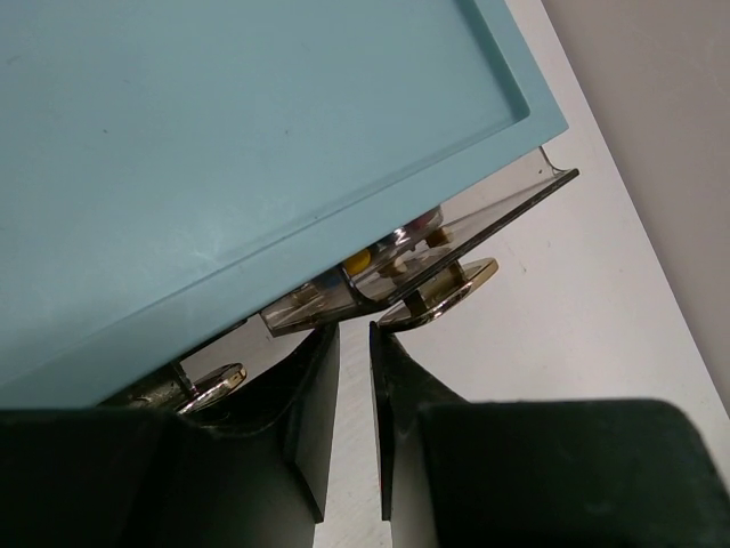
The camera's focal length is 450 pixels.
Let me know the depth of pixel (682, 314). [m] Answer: 0.424 metres
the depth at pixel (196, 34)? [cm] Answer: 7.5 centimetres
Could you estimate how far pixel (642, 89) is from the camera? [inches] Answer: 15.1 inches
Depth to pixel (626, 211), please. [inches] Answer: 16.0 inches
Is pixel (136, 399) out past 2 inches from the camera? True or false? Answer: true
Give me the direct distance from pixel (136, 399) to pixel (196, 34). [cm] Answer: 6.6 centimetres
